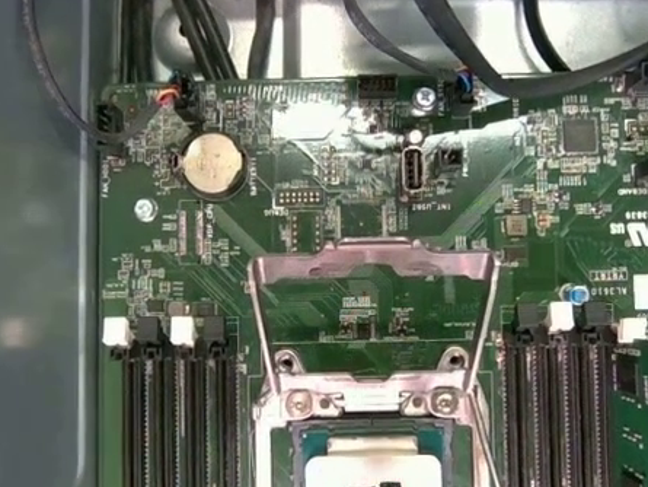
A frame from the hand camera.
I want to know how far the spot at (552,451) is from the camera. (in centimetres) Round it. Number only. 18
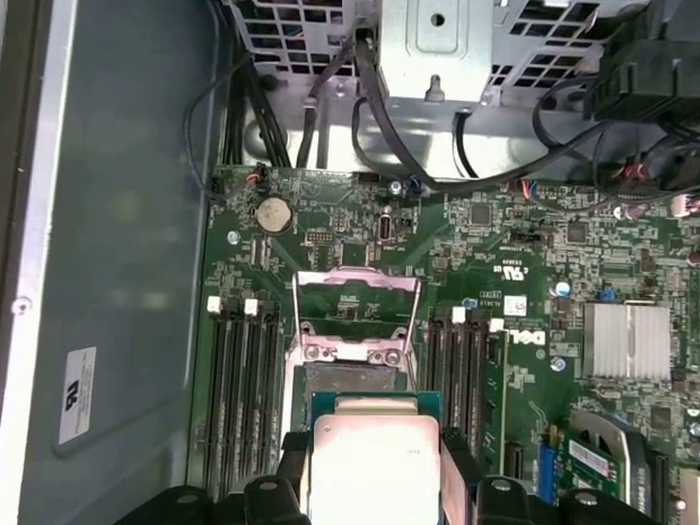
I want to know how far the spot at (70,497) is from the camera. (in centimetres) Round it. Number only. 15
